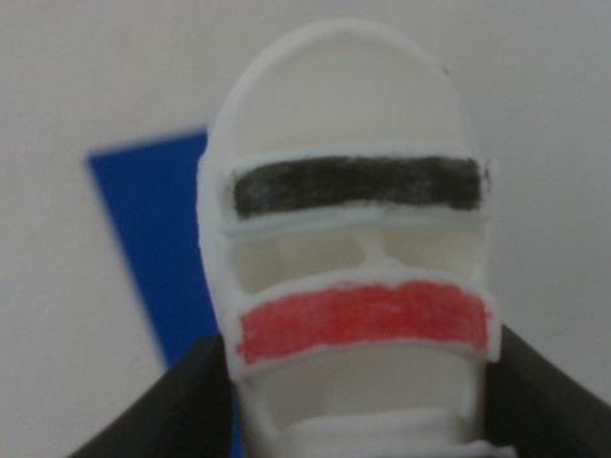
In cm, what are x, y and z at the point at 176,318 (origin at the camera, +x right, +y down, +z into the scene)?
(-5.3, 3.7, 24.1)

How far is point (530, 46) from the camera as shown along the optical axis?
24.7 cm

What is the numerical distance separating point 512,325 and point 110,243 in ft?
0.633

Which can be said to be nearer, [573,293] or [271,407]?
[271,407]

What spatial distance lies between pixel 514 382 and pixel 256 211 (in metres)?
0.052

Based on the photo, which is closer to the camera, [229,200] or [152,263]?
[229,200]

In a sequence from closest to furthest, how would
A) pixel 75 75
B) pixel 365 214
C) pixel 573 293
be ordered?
pixel 365 214
pixel 75 75
pixel 573 293

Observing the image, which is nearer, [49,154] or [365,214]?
[365,214]

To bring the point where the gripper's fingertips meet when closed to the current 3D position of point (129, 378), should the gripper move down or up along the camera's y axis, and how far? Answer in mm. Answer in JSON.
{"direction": "down", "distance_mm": 30}

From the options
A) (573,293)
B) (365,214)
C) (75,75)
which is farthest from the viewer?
(573,293)

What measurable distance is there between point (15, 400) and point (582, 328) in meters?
0.267

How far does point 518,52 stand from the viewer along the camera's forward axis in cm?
24.7

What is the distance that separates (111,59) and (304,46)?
0.421ft

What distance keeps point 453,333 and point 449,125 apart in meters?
0.166

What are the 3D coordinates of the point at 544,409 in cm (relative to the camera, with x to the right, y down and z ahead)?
(3.5, 2.7, 8.4)

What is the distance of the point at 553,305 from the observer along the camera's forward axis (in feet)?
0.945

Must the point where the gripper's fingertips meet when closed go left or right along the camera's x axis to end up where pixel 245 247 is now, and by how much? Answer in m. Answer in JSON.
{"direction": "left", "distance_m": 0.022}

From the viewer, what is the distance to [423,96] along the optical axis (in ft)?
0.361

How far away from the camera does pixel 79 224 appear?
224mm

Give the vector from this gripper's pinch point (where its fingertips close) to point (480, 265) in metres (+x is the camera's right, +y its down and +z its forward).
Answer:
(0.071, -0.014, 0.147)

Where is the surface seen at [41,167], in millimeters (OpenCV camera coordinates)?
(-96, -22, 217)

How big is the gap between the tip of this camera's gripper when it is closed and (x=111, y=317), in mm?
146

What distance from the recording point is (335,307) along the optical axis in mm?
94

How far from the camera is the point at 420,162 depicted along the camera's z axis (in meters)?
0.100

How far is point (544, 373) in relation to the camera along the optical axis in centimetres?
9.3

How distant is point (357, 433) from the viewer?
100 millimetres

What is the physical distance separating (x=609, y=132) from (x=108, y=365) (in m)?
0.248
